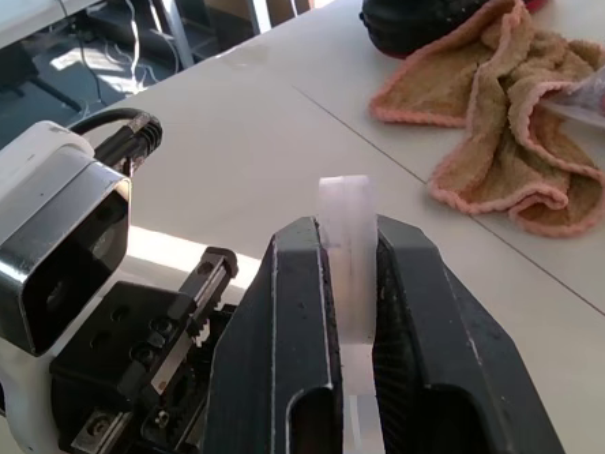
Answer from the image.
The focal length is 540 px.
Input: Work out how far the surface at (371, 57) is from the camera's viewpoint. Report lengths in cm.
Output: 59.5 cm.
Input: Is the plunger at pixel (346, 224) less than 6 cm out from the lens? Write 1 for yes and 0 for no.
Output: 0
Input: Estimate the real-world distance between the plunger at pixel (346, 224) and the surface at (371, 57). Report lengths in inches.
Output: 21.5 in.
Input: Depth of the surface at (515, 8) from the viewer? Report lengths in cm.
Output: 50.3 cm.
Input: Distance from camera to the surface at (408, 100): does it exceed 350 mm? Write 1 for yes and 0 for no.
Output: 1
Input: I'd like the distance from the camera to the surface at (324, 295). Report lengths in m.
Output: 0.070 m.
